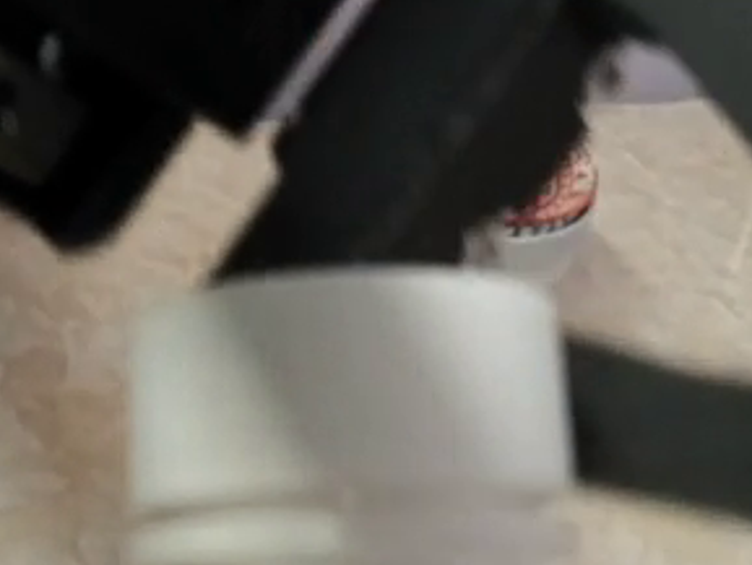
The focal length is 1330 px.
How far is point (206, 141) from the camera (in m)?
0.663
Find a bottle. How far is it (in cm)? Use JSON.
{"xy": [352, 456], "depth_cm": 7.0}
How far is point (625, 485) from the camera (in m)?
0.092
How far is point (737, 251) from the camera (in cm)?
65.0
